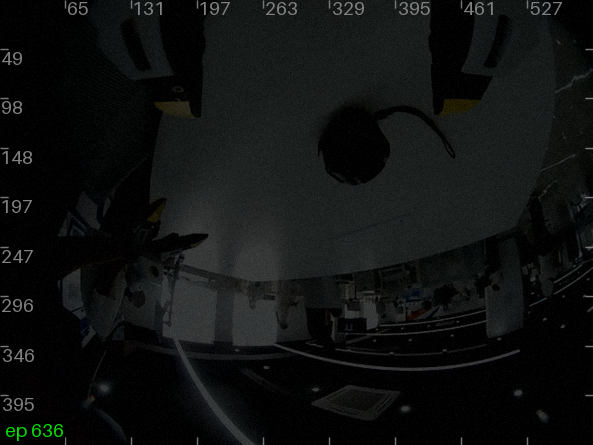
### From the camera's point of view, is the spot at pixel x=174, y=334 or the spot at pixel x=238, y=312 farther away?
the spot at pixel x=238, y=312

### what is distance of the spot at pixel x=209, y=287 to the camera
~4.59 m

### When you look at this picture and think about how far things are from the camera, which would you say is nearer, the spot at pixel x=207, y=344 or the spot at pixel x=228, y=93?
the spot at pixel x=228, y=93

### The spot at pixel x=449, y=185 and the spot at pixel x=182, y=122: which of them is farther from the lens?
the spot at pixel x=449, y=185

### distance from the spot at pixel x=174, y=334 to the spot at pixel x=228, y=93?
~5.65 m

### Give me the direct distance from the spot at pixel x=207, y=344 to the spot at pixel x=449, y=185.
~5.95 m

